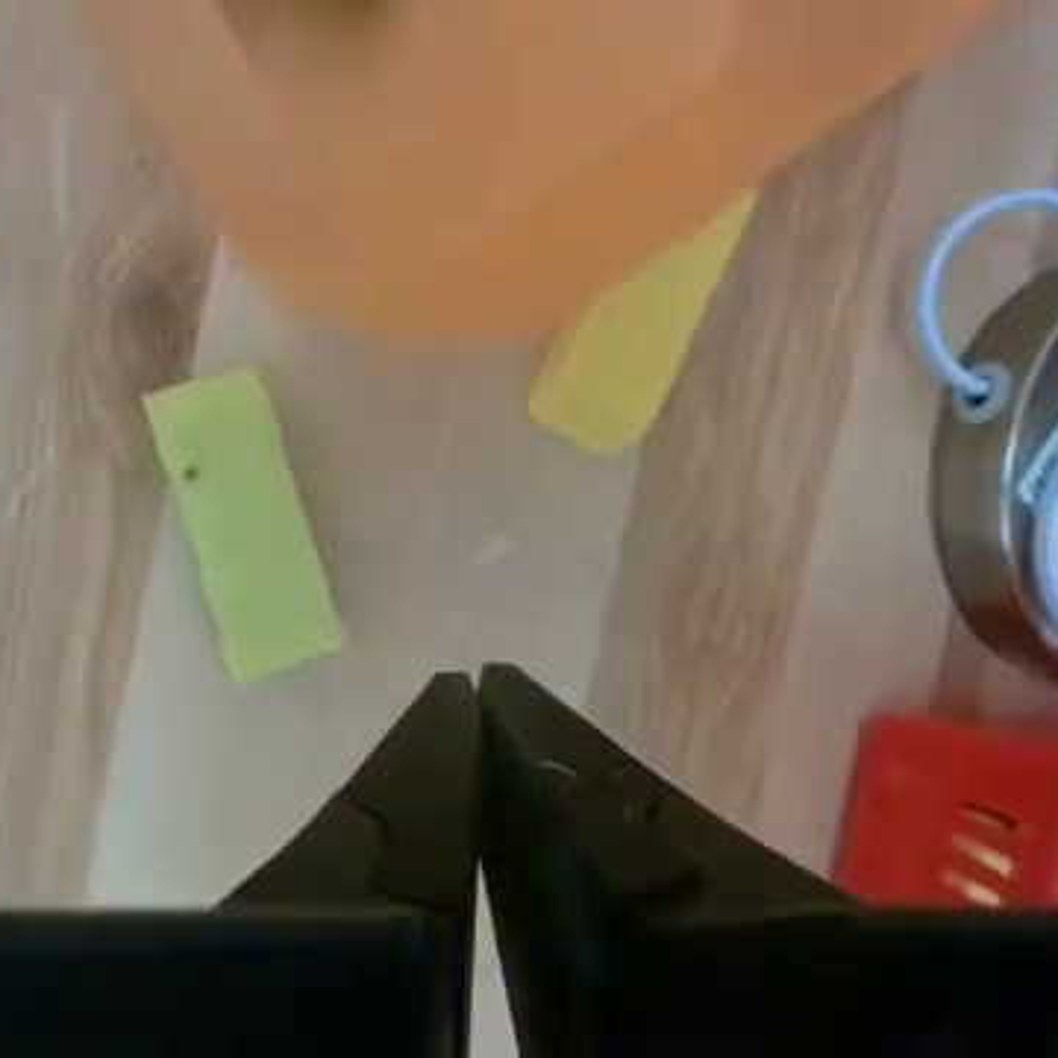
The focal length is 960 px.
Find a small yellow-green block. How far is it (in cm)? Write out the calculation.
Location: (216, 415)
Edges: (200, 381), (292, 667)
Size in the image = √((292 − 200)² + (667 − 381)²) = 300 px
True size ≈ 5.2 cm
Distance = focal length × true size / size in the image = 960 × 5.2 / 300 = 16.6 cm
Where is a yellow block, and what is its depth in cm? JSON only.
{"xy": [601, 392], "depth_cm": 17.2}
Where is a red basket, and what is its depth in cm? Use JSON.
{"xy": [980, 803], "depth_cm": 18.1}
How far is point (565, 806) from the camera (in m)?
0.071
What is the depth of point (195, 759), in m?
0.166
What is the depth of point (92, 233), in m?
0.151
